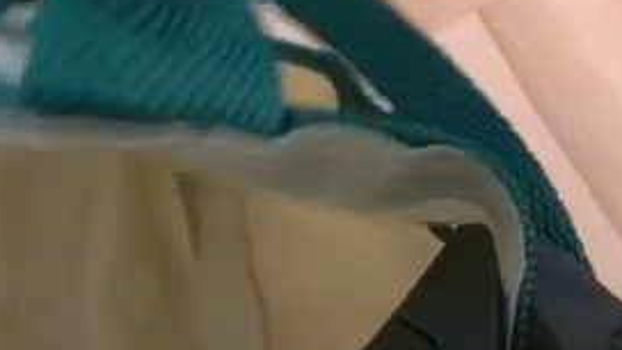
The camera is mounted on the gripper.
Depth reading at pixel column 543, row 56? Approximately 22.3 cm.
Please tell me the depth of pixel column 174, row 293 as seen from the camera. Approximately 21.9 cm.
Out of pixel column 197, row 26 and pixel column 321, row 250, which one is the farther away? Pixel column 321, row 250.
